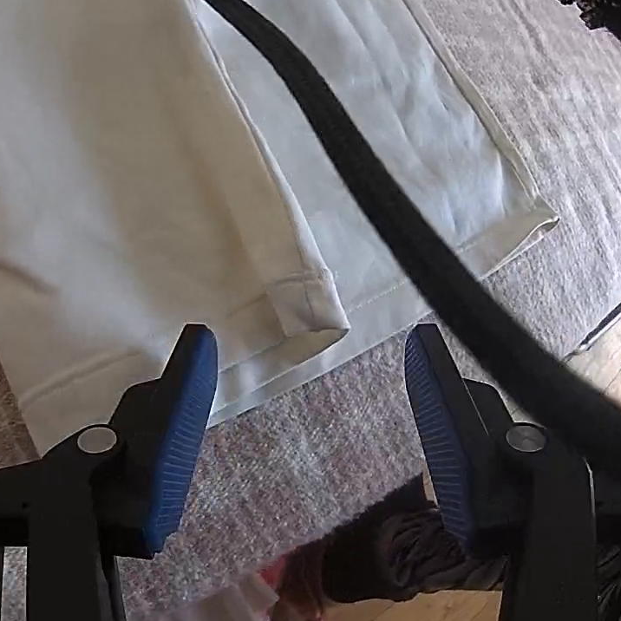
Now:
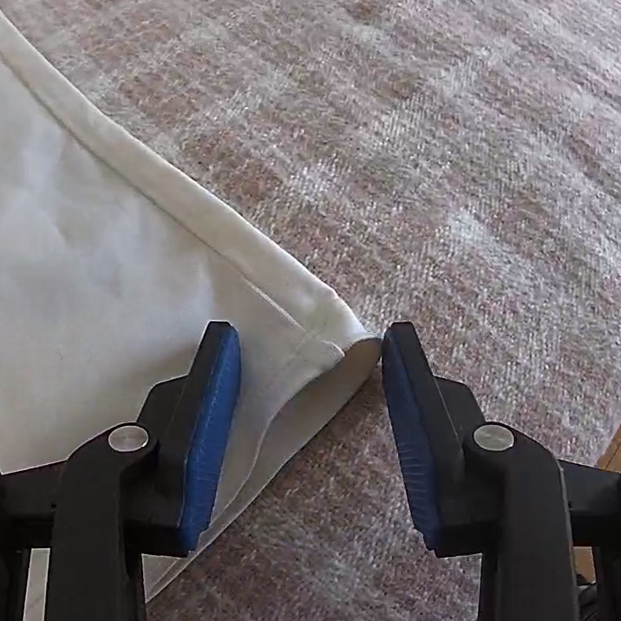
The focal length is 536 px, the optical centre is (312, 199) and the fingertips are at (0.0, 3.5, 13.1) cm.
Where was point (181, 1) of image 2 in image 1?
[465, 16]
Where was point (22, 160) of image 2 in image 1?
[420, 55]
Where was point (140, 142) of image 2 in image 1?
[467, 85]
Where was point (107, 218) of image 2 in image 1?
[463, 113]
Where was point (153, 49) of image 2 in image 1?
[458, 35]
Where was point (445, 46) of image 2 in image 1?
[567, 123]
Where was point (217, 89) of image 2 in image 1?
[489, 79]
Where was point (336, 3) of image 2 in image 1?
[528, 68]
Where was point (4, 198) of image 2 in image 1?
[415, 69]
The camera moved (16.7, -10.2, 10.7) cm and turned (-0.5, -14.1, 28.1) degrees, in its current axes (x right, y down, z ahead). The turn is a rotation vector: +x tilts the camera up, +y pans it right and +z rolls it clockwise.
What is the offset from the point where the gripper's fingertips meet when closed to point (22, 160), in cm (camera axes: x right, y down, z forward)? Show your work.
Match in image 1: (420, 55)
Lens distortion: too large to triangulate
Depth by eye ≈ 15.1 cm
Right of the camera ≈ -9.1 cm
Down from the camera ≈ -1.2 cm
From the fingertips = (right, down, depth) - fingertips = (-9.1, -1.2, 15.1) - (0.0, 3.5, 13.1) = (-9.1, -4.7, 2.0) cm
Between the fingers? no
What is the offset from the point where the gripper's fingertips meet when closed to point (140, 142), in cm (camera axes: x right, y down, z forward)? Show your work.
Match in image 1: (467, 85)
Lens distortion: small
With the camera's turn undone = (467, 85) rotated by (0.5, 14.1, -28.1) degrees = (535, -30)
Parallax in x = 535 - 140 = 395 px
Pixels from centre = 535 - 312 = 223 px
Depth = (focal length × move right - pixels from centre × move ahead) / parallax = (536 × 16.7 - 223 × 10.7) / 395 = (8951.2 - 2386.1) / 395 = 6565.1 / 395 = 16.6 cm
Right of the camera ≈ -5.6 cm
Down from the camera ≈ -1.8 cm
From the fingertips = (right, down, depth) - fingertips = (-5.6, -1.8, 16.6) - (0.0, 3.5, 13.1) = (-5.6, -5.3, 3.5) cm
Between the fingers? no
